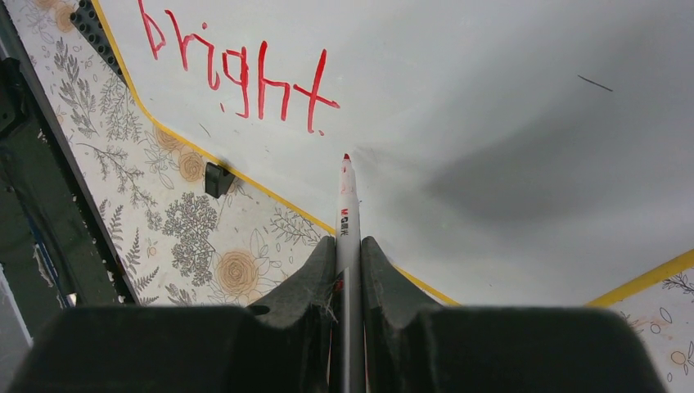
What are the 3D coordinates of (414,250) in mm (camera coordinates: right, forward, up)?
(40, 223, -31)

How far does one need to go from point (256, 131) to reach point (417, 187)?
11.3 cm

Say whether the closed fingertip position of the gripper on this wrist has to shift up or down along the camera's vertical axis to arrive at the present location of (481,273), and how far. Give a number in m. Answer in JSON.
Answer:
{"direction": "down", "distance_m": 0.023}

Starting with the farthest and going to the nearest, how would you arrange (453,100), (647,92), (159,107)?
1. (159,107)
2. (453,100)
3. (647,92)

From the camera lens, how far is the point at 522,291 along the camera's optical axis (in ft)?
0.64

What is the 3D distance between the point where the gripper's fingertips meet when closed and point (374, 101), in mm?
66

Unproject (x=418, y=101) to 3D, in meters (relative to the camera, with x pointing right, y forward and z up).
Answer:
(0.029, 0.151, 0.042)

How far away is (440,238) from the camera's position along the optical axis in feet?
0.66

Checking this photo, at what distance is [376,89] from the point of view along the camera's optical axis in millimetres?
159

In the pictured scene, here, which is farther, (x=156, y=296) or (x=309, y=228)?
(x=156, y=296)

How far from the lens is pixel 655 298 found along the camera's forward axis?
0.786ft

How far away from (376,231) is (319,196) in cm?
4.5

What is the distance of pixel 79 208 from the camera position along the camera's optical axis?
35.4 cm

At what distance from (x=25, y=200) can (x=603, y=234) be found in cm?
49.9

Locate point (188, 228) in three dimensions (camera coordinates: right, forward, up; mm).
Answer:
(-149, 325, -25)

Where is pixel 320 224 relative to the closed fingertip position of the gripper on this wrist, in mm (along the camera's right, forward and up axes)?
(-22, 119, 0)

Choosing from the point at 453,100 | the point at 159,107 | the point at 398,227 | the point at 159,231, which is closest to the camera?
the point at 453,100

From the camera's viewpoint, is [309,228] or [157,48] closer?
[157,48]

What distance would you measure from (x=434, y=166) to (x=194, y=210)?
241 millimetres

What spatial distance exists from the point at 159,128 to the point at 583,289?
1.065 ft

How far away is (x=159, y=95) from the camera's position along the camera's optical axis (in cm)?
26.7

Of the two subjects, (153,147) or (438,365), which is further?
(153,147)

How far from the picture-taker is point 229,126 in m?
0.24

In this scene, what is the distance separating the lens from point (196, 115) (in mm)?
258

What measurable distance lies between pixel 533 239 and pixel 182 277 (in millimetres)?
295

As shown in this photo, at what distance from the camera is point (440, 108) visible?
14.8 cm

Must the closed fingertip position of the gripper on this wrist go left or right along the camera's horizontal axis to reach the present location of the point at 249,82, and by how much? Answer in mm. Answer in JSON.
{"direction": "left", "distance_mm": 57}
